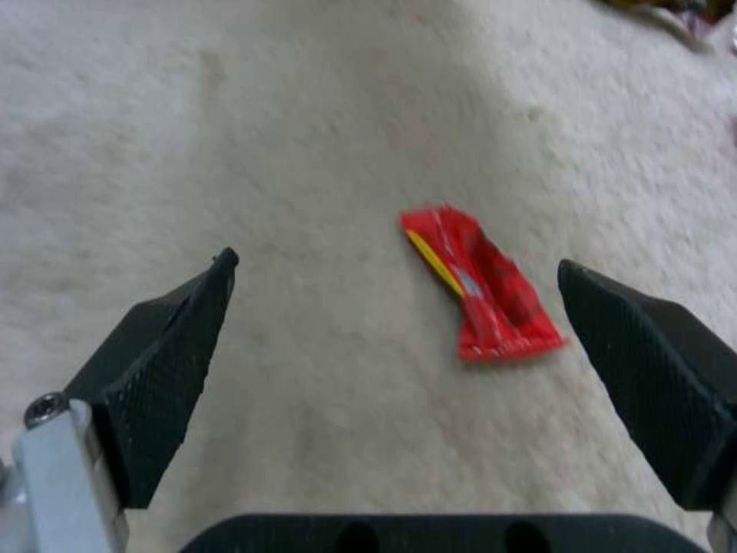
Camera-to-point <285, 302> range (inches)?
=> 6.6
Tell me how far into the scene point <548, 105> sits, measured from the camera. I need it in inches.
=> 11.1
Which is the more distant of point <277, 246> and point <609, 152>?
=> point <609, 152>
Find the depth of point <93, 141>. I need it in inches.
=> 7.3
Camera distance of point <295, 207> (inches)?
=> 7.6
